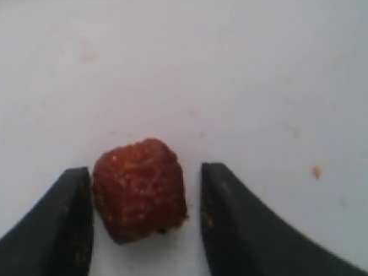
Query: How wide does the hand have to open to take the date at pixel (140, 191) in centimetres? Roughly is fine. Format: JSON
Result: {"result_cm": 2}
